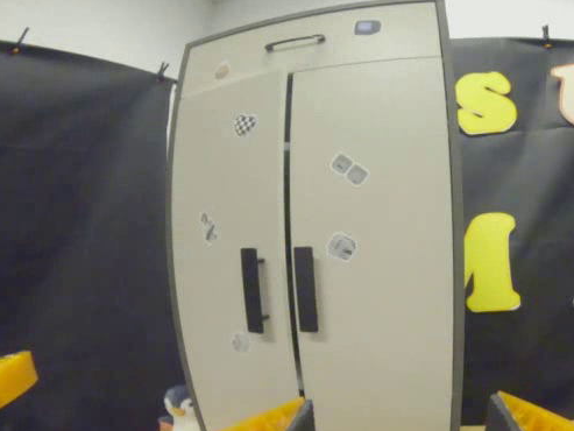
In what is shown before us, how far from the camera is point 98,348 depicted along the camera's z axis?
1135mm

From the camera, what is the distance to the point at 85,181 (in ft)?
3.973

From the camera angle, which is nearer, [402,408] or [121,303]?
[402,408]

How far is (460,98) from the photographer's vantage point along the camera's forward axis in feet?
3.392

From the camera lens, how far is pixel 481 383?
88.7 centimetres

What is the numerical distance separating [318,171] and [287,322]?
27.8 centimetres

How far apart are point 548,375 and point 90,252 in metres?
1.587

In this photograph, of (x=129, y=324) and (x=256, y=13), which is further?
(x=256, y=13)

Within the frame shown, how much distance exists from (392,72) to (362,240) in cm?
31.2

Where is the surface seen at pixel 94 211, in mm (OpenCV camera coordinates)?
(-713, -39, 1228)

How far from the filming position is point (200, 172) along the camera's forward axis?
0.693 meters

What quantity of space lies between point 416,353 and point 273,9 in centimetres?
183.8

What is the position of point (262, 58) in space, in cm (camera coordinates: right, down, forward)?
(-6.7, -34.6, 67.0)

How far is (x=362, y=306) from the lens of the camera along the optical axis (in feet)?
1.741

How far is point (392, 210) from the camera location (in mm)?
523

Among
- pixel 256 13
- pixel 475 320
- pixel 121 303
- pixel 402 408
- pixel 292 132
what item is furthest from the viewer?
pixel 256 13

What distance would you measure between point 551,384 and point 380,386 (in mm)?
742

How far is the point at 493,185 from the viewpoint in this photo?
3.085ft

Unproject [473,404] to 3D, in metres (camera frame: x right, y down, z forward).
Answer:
(0.542, 0.660, 0.889)

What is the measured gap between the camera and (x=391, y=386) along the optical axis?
19.76 inches

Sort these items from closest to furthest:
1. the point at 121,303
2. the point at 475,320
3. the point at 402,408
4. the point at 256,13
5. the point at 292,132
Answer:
the point at 402,408 < the point at 292,132 < the point at 475,320 < the point at 121,303 < the point at 256,13

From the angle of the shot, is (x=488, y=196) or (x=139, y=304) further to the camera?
(x=139, y=304)

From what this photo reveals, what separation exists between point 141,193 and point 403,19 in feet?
3.779
